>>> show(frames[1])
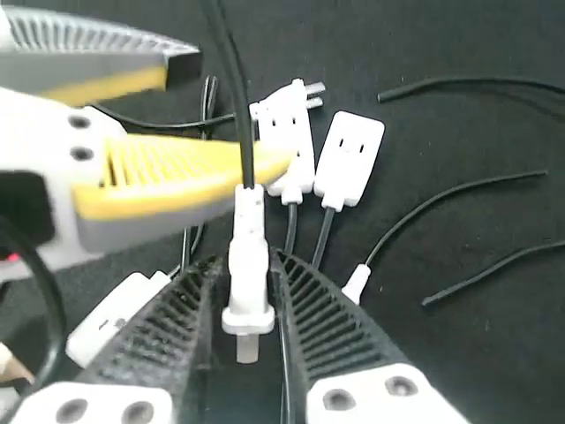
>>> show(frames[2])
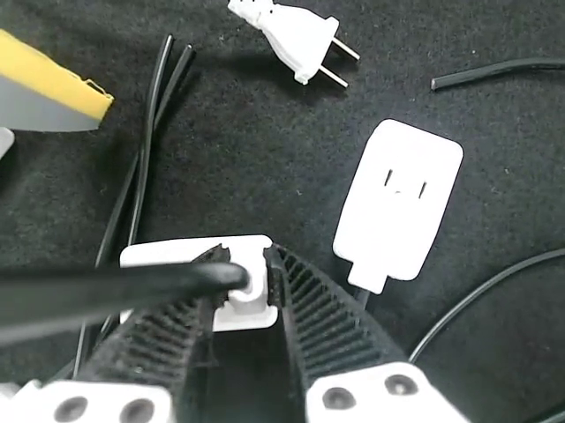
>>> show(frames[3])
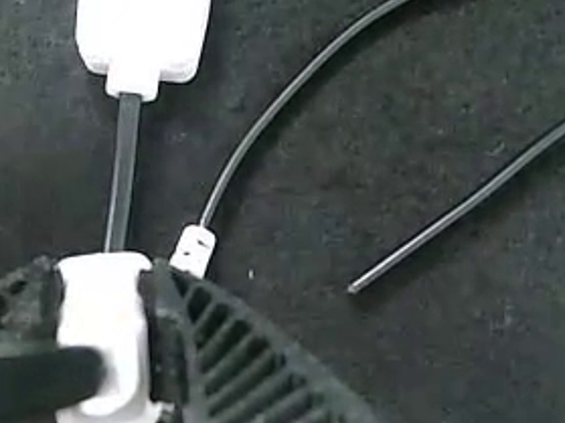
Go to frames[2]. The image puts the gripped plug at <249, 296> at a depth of 12.0 centimetres.
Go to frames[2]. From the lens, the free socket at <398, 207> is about 13.0 centimetres away.
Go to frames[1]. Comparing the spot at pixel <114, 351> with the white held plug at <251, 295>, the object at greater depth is the white held plug at <251, 295>.
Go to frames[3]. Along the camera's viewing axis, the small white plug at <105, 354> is 12.0 centimetres out.
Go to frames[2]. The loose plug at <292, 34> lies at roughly 14.2 centimetres from the camera.
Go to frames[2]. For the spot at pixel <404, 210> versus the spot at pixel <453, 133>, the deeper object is the spot at pixel <453, 133>.
